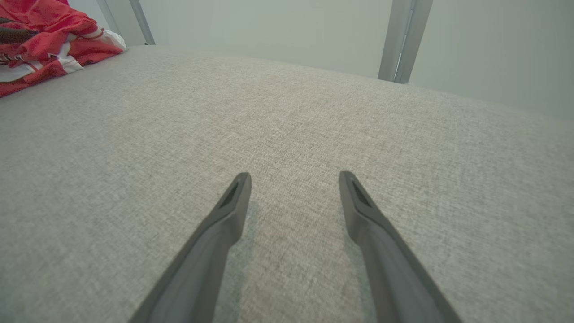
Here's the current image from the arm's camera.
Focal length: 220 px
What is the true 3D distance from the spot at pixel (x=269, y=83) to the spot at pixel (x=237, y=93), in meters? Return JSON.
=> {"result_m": 0.035}
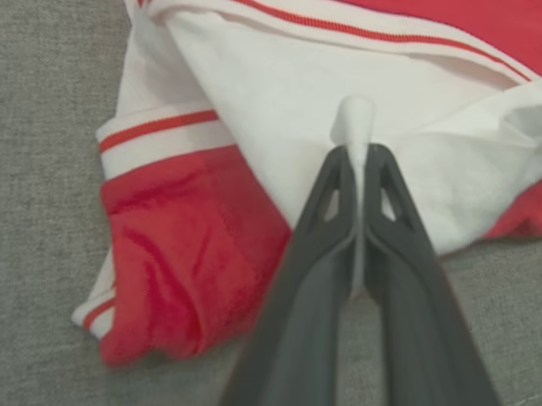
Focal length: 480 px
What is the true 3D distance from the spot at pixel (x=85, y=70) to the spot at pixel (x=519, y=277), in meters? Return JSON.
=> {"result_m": 0.156}
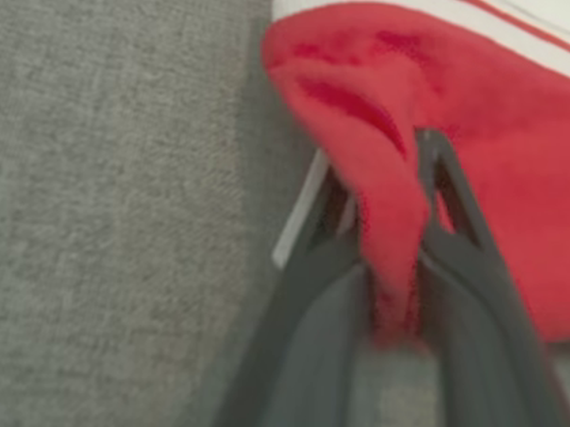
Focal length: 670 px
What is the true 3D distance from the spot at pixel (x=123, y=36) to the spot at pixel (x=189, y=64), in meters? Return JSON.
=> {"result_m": 0.012}
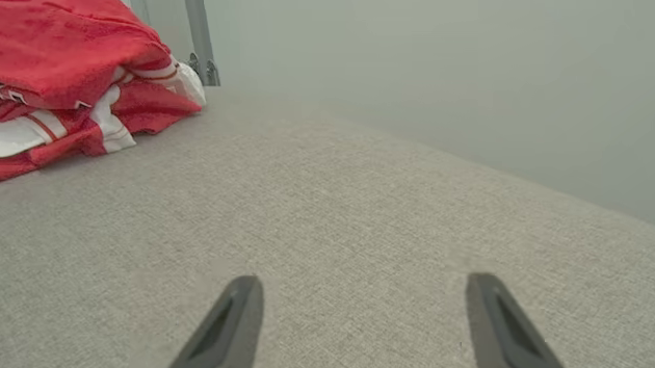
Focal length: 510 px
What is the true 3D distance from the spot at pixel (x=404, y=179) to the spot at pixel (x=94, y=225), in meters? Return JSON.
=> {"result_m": 0.196}
